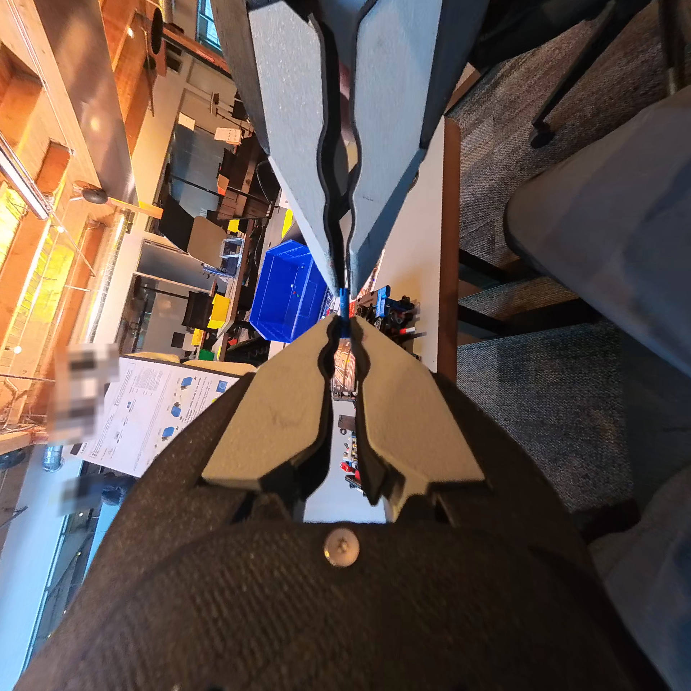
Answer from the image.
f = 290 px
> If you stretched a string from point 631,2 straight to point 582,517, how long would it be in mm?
Measured point to point, point 631,2 and point 582,517 are 1170 millimeters apart.
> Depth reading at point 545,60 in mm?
Seen from the camera, point 545,60 lies at a depth of 1052 millimeters.
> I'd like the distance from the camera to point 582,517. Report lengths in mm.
Seen from the camera, point 582,517 lies at a depth of 707 millimeters.
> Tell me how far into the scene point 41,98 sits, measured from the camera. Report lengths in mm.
In this image, the depth of point 41,98 is roughly 3865 millimeters.
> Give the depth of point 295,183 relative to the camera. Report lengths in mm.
Point 295,183 is at a depth of 116 millimeters.
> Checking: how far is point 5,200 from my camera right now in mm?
From the viewpoint of this photo, point 5,200 is 3951 millimeters away.
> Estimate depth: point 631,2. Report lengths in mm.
The distance from the camera to point 631,2 is 632 millimeters.
